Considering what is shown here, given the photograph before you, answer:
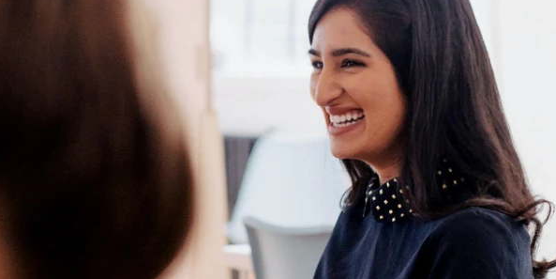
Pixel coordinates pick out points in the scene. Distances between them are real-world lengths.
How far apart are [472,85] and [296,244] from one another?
1.01m

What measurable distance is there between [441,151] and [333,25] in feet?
0.92

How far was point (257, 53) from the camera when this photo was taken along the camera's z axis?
252 inches

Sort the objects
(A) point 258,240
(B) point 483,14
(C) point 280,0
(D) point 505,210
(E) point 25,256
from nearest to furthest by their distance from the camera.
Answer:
(E) point 25,256, (D) point 505,210, (A) point 258,240, (B) point 483,14, (C) point 280,0

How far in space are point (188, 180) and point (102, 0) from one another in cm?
11

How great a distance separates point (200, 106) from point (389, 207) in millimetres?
2038

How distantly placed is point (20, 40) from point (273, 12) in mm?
5823

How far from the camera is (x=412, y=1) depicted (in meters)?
1.66

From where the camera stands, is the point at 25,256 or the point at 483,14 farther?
the point at 483,14

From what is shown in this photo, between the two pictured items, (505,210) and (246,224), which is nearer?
(505,210)

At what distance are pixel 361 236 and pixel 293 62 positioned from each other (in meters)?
4.57

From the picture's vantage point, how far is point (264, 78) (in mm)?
6024

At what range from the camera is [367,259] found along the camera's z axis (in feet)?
5.43

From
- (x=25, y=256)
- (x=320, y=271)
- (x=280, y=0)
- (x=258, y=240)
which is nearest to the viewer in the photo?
(x=25, y=256)

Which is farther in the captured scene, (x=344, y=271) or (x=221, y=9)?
(x=221, y=9)

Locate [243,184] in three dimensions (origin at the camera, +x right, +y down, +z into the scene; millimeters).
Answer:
(-150, 194, 4792)

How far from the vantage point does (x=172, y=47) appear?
0.60 m

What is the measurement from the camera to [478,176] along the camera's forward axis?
1.57m

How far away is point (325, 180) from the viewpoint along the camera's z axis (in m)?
4.58

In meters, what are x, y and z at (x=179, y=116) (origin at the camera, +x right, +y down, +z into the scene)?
(-0.05, -0.01, 0.60)

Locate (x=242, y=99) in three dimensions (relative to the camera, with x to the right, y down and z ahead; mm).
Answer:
(-195, -220, 6101)

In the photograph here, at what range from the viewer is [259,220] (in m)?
2.63

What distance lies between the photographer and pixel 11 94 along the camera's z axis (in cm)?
55
